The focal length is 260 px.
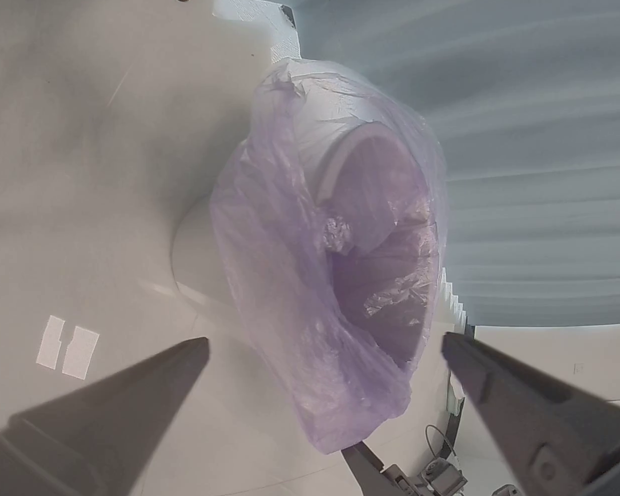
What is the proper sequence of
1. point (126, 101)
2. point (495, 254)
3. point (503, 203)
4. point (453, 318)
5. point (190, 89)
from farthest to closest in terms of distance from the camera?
point (453, 318)
point (495, 254)
point (503, 203)
point (190, 89)
point (126, 101)

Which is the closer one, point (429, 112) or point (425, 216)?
point (425, 216)

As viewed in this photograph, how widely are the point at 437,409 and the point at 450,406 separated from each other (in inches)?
11.31

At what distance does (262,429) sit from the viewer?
1.264ft

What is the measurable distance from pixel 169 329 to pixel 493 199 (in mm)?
820

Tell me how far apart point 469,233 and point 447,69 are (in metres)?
0.613

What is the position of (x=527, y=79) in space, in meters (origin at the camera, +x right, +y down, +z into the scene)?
(0.382, -0.282, 0.303)

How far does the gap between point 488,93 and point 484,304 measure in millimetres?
1435

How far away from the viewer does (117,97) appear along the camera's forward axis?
8.99 inches

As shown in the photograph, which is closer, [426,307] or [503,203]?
[426,307]

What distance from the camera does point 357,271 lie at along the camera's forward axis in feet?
1.069

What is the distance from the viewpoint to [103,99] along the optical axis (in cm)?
21.6

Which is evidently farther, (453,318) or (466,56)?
(453,318)

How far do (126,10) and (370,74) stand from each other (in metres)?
0.469

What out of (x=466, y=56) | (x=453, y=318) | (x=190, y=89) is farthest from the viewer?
(x=453, y=318)

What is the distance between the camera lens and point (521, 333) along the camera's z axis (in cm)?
162.9

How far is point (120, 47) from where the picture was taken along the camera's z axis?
0.709 ft

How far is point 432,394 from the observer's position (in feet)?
4.146

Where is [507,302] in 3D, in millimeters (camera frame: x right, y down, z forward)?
(1133, 352, 1273)

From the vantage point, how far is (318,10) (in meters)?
0.348

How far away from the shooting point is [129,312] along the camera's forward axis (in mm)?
255

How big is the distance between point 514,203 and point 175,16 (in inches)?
35.20

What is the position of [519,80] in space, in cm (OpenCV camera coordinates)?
(37.0, -28.2, 31.3)
